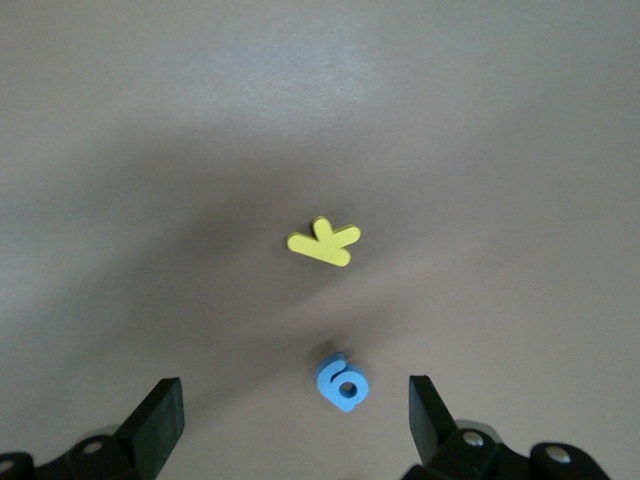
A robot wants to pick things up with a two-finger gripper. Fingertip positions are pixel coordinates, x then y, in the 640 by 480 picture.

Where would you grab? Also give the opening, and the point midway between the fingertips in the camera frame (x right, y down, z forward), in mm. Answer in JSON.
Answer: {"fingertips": [[309, 276], [334, 197]], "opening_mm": 43, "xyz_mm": [0, -2, 200]}

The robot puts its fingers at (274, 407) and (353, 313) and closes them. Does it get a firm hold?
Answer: No

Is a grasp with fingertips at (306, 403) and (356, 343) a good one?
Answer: Yes

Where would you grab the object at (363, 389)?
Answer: [[314, 406], [369, 352]]

